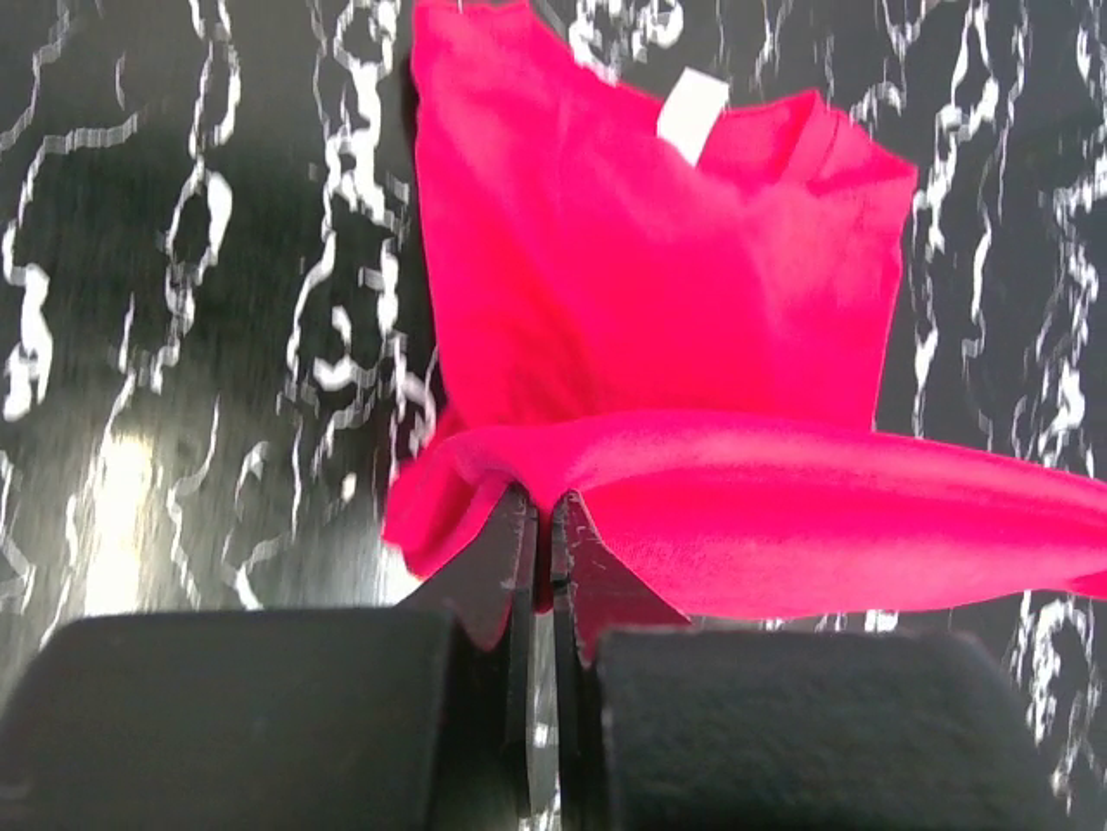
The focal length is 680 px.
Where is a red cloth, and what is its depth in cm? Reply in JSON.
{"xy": [640, 303], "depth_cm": 31.0}
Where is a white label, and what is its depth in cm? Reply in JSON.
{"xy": [697, 99], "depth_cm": 31.2}
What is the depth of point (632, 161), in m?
0.306
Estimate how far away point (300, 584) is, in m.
0.278
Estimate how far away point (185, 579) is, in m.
0.264
